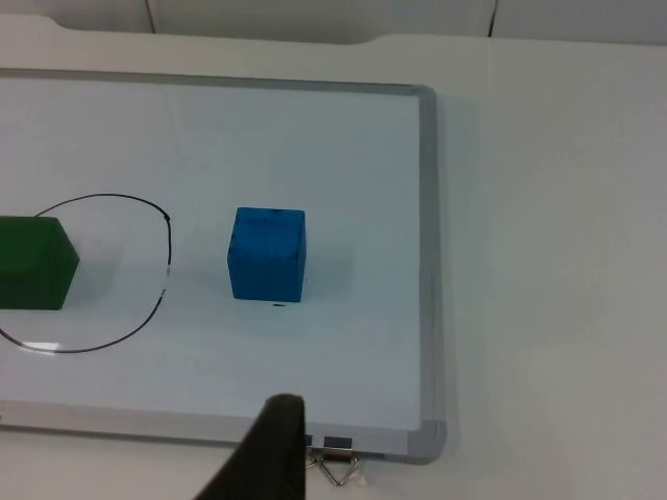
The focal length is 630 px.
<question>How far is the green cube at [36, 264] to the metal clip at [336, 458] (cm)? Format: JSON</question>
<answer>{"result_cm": 23.9}</answer>
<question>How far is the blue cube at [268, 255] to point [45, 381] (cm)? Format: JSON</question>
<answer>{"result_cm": 17.2}</answer>
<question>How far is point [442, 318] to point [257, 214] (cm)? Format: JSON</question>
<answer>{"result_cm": 15.3}</answer>
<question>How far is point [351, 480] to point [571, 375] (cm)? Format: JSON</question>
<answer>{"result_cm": 16.5}</answer>
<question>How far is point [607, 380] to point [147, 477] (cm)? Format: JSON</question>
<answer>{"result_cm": 30.3}</answer>
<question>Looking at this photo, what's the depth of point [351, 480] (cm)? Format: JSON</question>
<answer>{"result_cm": 38.6}</answer>
